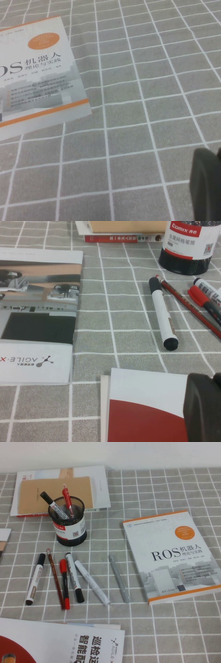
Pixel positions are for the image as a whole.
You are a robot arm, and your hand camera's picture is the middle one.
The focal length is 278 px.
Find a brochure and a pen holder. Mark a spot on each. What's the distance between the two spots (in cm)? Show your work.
Brochure: pixel (17, 313), depth ≈ 34.4 cm
Pen holder: pixel (190, 246), depth ≈ 42.2 cm
Offset in the image plane ≈ 25.9 cm
Depth offset = 42.2 - 34.4 = 7.8 cm
Distance = √(offset in the image plane² + depth offset²) = √(25.9² + 7.8²) = 27.0 cm
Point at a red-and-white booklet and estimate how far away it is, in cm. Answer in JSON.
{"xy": [142, 415], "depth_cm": 24.2}
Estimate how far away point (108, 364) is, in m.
0.290
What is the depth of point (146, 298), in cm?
39.1
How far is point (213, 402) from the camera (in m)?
0.079
